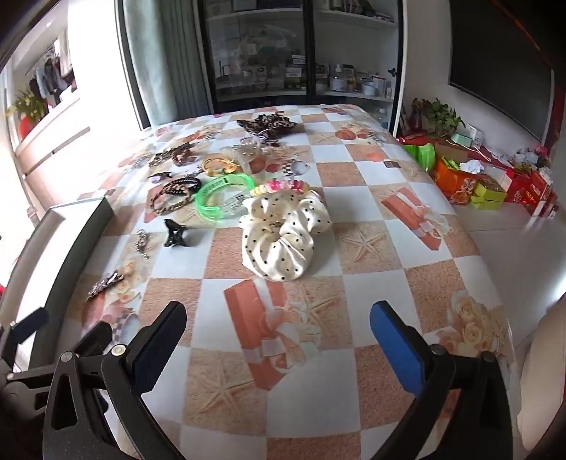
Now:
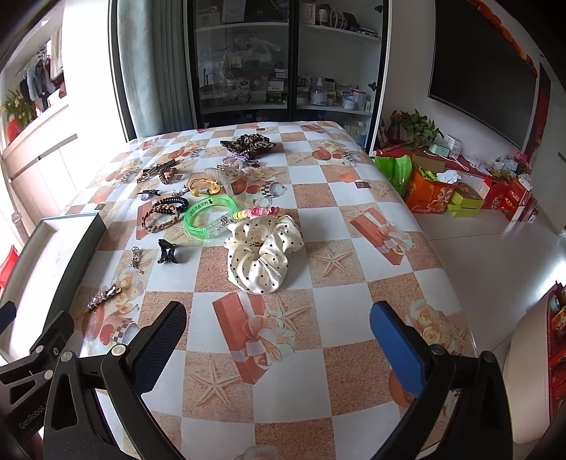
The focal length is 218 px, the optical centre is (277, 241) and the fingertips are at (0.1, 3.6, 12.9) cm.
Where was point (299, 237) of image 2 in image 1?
[327, 215]
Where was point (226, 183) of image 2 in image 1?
[243, 161]
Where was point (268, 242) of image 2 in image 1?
[290, 220]
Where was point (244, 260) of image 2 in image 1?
[262, 241]
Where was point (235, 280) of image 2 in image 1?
[251, 265]
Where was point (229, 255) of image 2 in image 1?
[244, 235]
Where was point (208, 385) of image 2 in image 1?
[214, 389]
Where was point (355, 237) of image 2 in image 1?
[388, 219]
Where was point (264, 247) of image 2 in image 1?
[286, 225]
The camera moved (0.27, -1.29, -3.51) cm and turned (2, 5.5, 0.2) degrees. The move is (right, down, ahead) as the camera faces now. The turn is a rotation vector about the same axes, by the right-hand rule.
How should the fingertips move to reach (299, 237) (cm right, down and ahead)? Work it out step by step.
In image 1: (327, 215)
Lens distortion: small
With the camera's turn undone = (327, 215) rotated by (-2, -5.5, -0.2) degrees = (305, 223)
Disparity in y = 223 - 237 = -14 px
Pixels from centre = 223 - 241 = -18 px
Depth = (focal length · move down - pixels from centre · move ahead) / disparity = (218 · (-1.29) - (-18) · (-3.51)) / (-14) = (-281.22 - 63.18) / (-14) = -344.4 / (-14) = 24.6 cm
Right of the camera = (x - centre x) · depth / focal length = (299 - 277) · 24.6 / 218 = 2.5 cm
Down from the camera = (y - centre y) · depth / focal length = (237 - 241) · 24.6 / 218 = -0.5 cm
Offset = (right, down, depth) - fingertips = (2.5, -0.5, 24.6) - (0.1, 3.6, 12.9) = (2.4, -4.1, 11.7) cm
Between the fingers? no
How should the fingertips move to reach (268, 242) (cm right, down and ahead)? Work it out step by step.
In image 1: (290, 220)
Lens distortion: small
With the camera's turn undone = (290, 220) rotated by (-2, -5.5, -0.2) degrees = (269, 228)
Disparity in y = 228 - 242 = -14 px
Pixels from centre = 228 - 241 = -13 px
Depth = (focal length · move down - pixels from centre · move ahead) / disparity = (218 · (-1.29) - (-13) · (-3.51)) / (-14) = (-281.22 - 45.63) / (-14) = -326.85 / (-14) = 23.3 cm
Right of the camera = (x - centre x) · depth / focal length = (268 - 277) · 23.3 / 218 = -1.0 cm
Down from the camera = (y - centre y) · depth / focal length = (242 - 241) · 23.3 / 218 = 0.1 cm
Offset = (right, down, depth) - fingertips = (-1.0, 0.1, 23.3) - (0.1, 3.6, 12.9) = (-1.1, -3.5, 10.4) cm
Between the fingers? no
